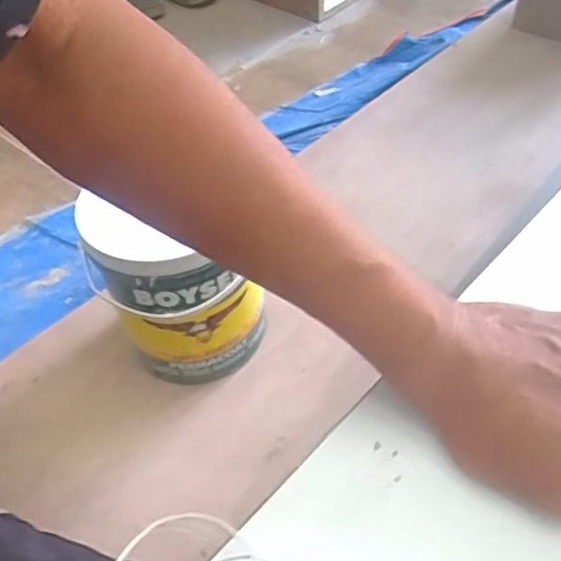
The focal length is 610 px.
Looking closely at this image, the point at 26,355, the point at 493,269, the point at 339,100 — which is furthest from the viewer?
the point at 339,100

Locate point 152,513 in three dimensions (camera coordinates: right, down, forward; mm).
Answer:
(-124, 227, 631)

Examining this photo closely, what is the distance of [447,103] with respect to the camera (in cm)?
105.7

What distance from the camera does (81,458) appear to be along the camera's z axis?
0.658 metres

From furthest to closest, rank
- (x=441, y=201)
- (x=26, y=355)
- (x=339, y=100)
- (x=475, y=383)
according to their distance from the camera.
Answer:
(x=339, y=100) > (x=441, y=201) > (x=26, y=355) > (x=475, y=383)

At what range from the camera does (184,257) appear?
0.554 m

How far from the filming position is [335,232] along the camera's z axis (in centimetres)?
26.4

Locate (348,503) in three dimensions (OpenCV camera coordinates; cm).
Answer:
(3.1, 9.9, 28.0)

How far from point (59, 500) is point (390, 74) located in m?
0.924

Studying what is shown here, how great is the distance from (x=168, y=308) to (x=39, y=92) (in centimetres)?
36.4

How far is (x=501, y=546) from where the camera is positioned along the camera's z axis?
0.850ft

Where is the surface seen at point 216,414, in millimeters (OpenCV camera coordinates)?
(-70, 147, 698)

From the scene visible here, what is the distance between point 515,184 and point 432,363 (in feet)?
2.348

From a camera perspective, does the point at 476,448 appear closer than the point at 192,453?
Yes

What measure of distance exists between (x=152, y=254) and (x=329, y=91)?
2.308ft

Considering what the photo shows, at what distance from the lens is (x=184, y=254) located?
55.3cm

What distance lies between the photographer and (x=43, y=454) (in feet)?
2.168

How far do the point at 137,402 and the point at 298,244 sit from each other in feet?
1.606

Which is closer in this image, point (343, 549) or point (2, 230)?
point (343, 549)

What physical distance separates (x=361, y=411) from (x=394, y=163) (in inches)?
29.18

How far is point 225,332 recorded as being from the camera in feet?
2.165

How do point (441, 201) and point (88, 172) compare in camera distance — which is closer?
point (88, 172)

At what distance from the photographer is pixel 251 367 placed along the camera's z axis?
2.414 feet
